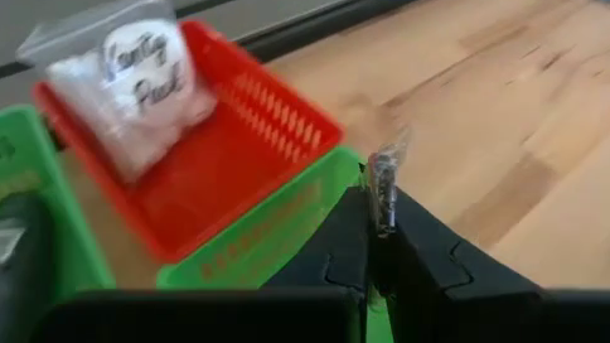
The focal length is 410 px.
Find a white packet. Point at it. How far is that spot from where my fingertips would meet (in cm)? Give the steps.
Where the fingertips would meet: at (378, 202), depth ≈ 11.0 cm
White packet: at (109, 53), depth ≈ 22.8 cm
Ahead = object depth − fingertip depth = 22.8 − 11.0 = 11.8 cm
Right of the fingertips ≈ -14.0 cm
Down from the fingertips ≈ -6.3 cm
Straight-line distance = √(ahead² + right² + down²) = √(11.8² + (-14.0)² + (-6.3)²) = 19.4 cm
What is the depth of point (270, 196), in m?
0.198
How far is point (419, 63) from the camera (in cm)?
36.9
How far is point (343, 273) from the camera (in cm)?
6.2
